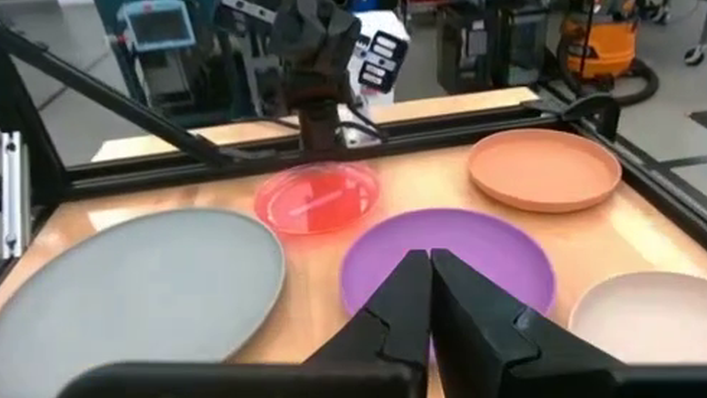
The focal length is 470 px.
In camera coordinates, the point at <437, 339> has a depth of 9.2 cm.
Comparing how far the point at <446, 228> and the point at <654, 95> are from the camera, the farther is the point at <654, 95>.
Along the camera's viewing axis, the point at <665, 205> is 49.3 cm out.
